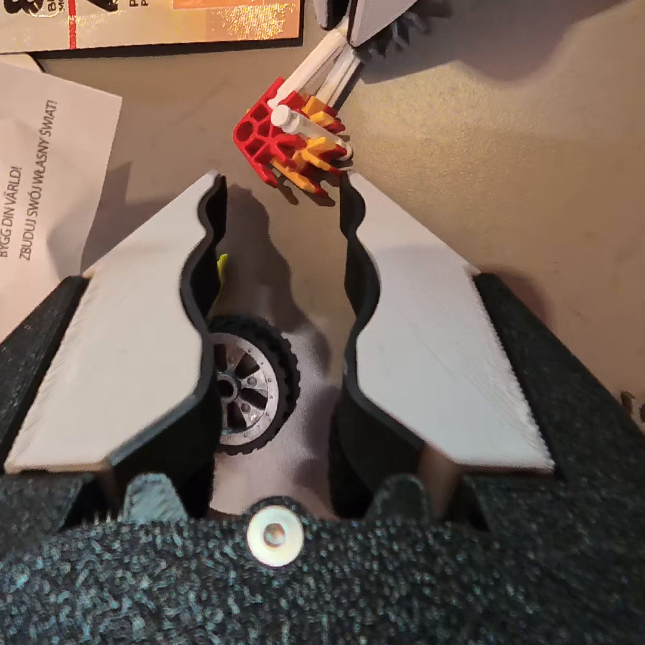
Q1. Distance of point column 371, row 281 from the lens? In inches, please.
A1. Around 3.9 in.

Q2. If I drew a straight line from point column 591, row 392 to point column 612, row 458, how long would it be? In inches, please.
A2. Around 0.4 in.

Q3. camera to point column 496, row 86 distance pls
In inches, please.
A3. Around 5.3 in.

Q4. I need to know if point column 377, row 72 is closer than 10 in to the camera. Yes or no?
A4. Yes.

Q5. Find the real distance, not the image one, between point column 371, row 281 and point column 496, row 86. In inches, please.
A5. Around 3.3 in.

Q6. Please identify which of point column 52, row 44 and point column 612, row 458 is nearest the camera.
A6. Point column 612, row 458.

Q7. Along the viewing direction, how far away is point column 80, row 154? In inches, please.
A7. Around 3.4 in.

